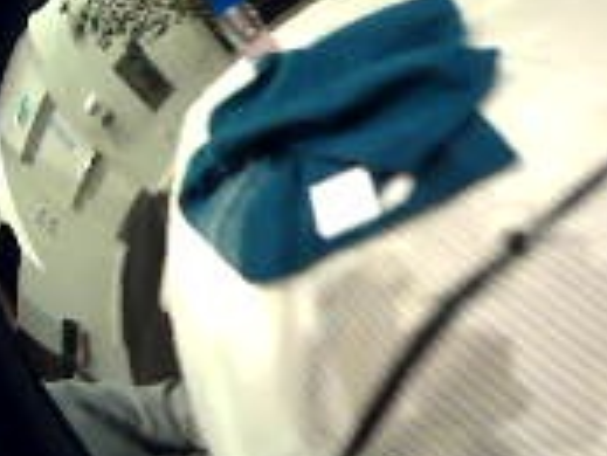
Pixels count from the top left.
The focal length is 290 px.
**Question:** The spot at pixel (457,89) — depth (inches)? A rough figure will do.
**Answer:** Roughly 7 in

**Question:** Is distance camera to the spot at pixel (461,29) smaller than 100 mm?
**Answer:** No

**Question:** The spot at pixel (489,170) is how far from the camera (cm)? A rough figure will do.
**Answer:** Roughly 14 cm

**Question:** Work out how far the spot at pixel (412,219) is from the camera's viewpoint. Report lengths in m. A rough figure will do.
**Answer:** Roughly 0.17 m

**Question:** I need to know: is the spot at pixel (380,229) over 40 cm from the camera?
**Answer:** No

